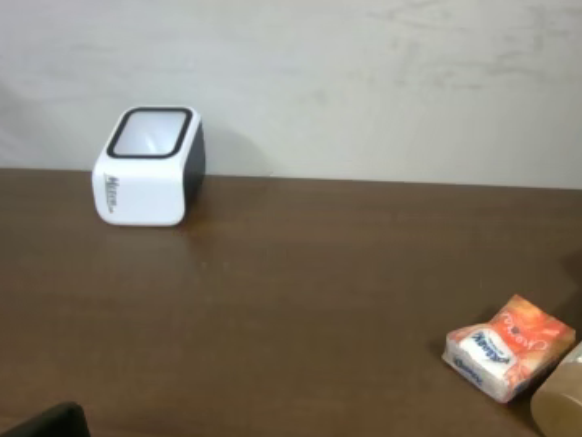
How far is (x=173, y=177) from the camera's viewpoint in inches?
20.55

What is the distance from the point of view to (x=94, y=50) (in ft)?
2.050

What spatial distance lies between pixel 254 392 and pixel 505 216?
341 mm

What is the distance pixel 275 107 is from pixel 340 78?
8.2 cm

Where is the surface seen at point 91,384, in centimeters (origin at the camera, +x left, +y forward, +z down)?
(12.9, 35.3, 10.9)

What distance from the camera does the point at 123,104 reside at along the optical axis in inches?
25.43

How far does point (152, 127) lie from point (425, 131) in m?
0.299

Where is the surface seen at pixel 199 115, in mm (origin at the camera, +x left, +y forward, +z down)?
(96, 588, -111)

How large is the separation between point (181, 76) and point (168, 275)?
0.854 ft

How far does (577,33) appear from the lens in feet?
1.698

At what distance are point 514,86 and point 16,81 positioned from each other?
0.573 m

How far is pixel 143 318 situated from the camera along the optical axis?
1.355 ft

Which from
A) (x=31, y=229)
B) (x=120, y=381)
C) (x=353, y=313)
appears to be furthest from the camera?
(x=31, y=229)

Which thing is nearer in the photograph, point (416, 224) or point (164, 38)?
point (416, 224)

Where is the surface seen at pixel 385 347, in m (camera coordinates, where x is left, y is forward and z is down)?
(-0.068, 0.366, 0.092)

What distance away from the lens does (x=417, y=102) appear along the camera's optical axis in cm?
58.0

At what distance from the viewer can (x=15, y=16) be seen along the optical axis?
62.4 centimetres

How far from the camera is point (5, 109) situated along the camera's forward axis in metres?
0.678

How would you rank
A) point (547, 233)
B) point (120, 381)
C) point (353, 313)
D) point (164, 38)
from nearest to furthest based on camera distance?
point (120, 381) < point (353, 313) < point (547, 233) < point (164, 38)

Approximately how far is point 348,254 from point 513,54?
0.925 feet

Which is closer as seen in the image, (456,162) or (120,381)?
(120,381)

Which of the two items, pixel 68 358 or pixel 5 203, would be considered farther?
pixel 5 203

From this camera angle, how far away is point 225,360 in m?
0.365
